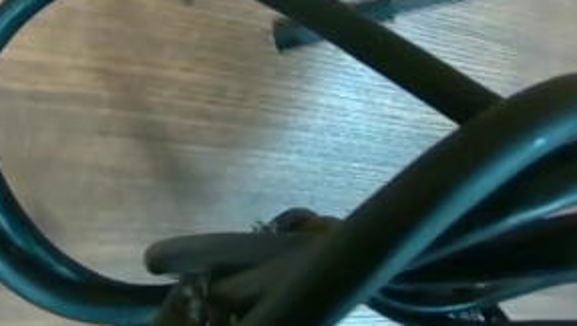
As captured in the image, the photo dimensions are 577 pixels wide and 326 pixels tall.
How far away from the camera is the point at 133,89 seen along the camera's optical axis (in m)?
0.246

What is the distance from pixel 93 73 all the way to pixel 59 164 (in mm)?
37

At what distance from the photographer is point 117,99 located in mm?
244

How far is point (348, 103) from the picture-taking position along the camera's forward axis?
301 millimetres

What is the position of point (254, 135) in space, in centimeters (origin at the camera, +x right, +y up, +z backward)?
(-1.5, 1.2, -28.0)

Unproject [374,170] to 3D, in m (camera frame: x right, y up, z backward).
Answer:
(0.041, -0.003, -0.322)

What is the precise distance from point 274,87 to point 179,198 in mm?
61

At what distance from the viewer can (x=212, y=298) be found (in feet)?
0.296

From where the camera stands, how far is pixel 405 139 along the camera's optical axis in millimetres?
325

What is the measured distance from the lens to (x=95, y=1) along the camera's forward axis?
226 mm

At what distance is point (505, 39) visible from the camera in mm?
340

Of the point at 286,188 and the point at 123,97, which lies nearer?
the point at 123,97

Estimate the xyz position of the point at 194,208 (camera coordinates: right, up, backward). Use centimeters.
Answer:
(-4.0, -1.9, -27.7)

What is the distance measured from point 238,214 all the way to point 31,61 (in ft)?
0.368

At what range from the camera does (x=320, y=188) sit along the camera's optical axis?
1.011 ft

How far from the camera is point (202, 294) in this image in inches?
3.56

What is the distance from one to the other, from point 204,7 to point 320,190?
105mm

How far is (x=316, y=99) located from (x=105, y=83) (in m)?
0.096

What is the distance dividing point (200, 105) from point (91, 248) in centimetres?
7.1
